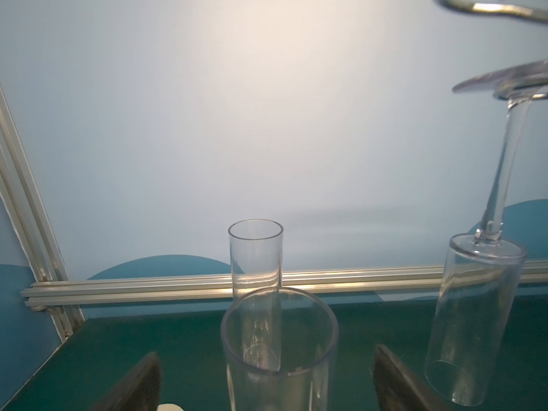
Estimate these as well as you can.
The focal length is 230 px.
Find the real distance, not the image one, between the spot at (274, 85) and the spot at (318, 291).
About 328 millimeters.
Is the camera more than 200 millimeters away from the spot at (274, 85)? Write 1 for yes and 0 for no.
1
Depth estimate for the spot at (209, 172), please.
About 390 millimeters.
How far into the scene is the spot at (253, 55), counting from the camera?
About 355 millimeters.
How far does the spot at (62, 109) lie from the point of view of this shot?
About 352 millimeters.
